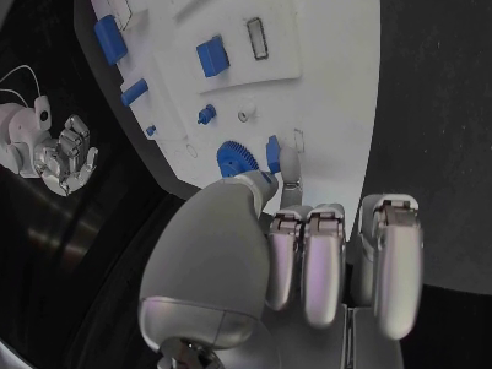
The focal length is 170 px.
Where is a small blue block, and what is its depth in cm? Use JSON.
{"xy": [212, 57], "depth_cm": 10.4}
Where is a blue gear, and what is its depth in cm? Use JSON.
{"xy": [233, 158], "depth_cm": 18.8}
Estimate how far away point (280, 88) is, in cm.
11.9
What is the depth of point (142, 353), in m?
0.522
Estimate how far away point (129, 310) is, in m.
0.609
